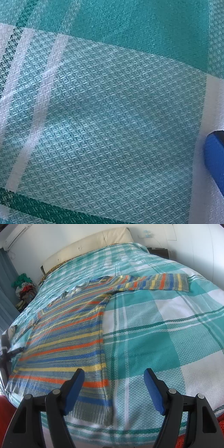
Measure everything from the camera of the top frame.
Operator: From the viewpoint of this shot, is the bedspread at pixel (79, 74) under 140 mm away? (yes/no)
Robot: yes
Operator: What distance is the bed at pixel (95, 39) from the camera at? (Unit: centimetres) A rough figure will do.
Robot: Somewhere near 11 cm.
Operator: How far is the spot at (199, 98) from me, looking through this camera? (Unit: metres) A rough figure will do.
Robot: Approximately 0.10 m.
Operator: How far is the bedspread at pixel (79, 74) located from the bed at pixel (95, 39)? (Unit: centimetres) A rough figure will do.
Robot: About 2 cm apart.
